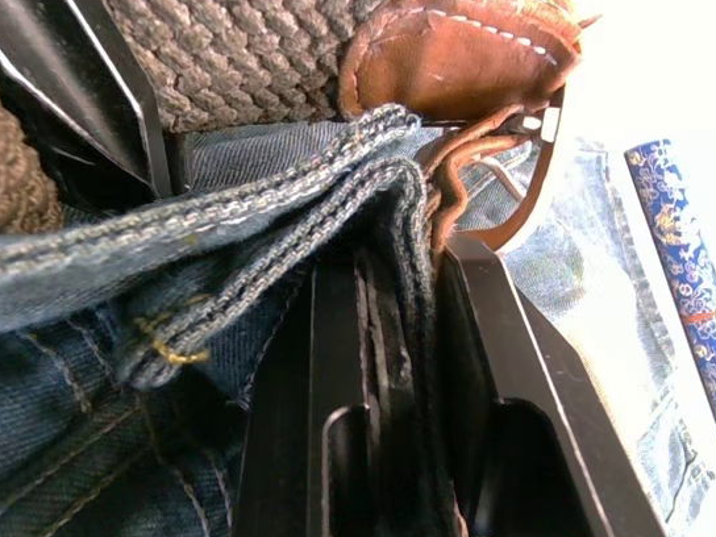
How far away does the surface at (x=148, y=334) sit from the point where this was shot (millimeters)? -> 69 mm
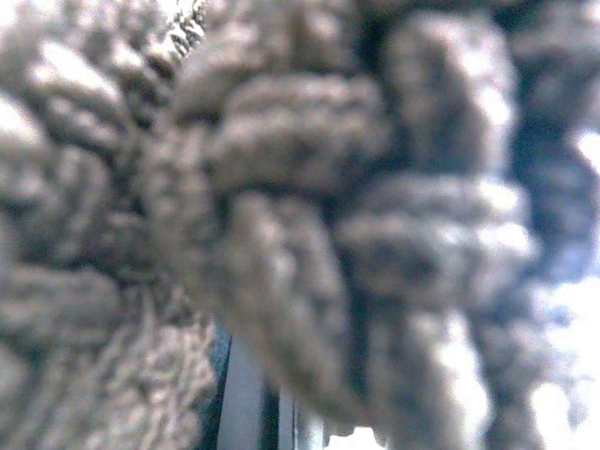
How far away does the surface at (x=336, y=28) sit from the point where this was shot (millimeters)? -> 65 mm
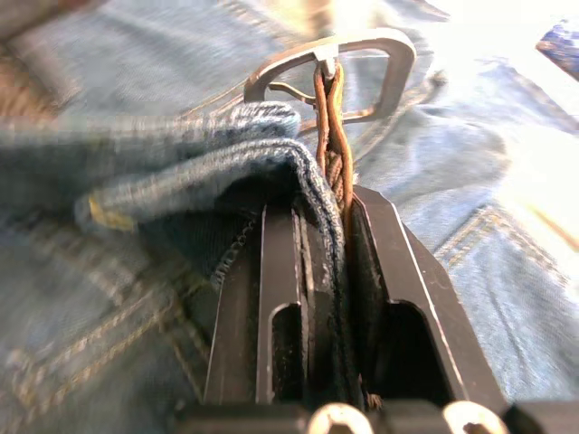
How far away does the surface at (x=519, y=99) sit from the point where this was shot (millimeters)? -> 288 mm
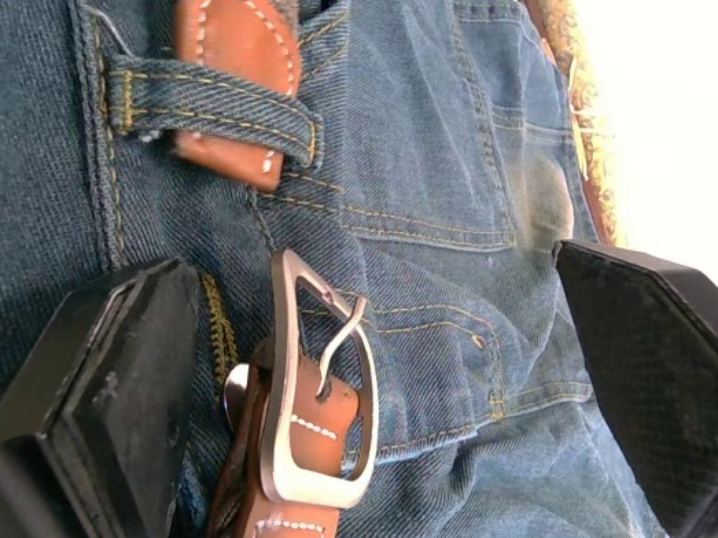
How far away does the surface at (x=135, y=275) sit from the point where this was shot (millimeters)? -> 77 mm
